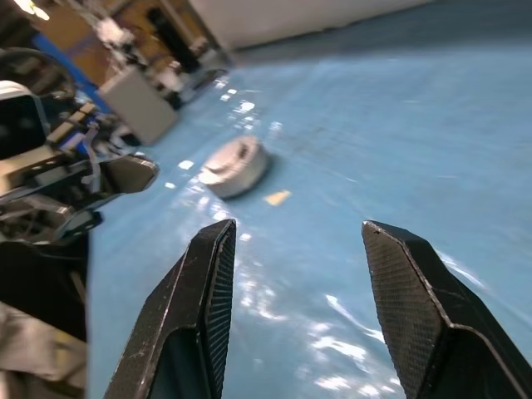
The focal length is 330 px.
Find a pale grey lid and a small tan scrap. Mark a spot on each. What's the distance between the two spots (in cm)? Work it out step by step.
Pale grey lid: at (229, 158), depth ~ 41.7 cm
Small tan scrap: at (277, 196), depth ~ 36.9 cm
Difference in the image plane ~ 7.6 cm
Depth difference = 41.7 - 36.9 = 4.8 cm
Straight-line distance = sqrt(difference in the image plane**2 + depth difference**2) = sqrt(7.6**2 + 4.8**2) = 9.0 cm
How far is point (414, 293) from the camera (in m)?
0.070
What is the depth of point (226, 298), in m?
0.079
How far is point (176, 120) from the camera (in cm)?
88.5
